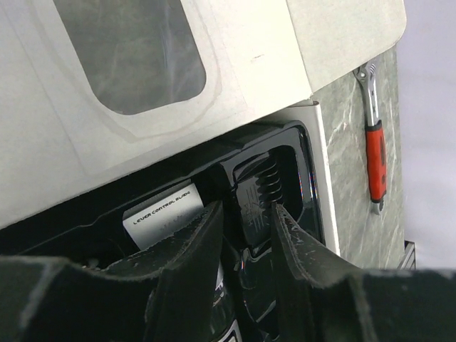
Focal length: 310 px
If the red-handled wrench seen at (373, 152) should be pushed away from the black comb attachment seen at (259, 199), do the fingers go on its right or left side in the camera image?
=> left
Someone behind the camera has a finger on the black comb attachment seen at (259, 199). Should I tell them to slide it right or left to reach the red-handled wrench seen at (373, 152)?
=> right
If this were one lens of a stereo pair, which would show the smaller disparity between left and right images: the red-handled wrench seen at (373, 152) or the black comb attachment seen at (259, 199)?
=> the red-handled wrench
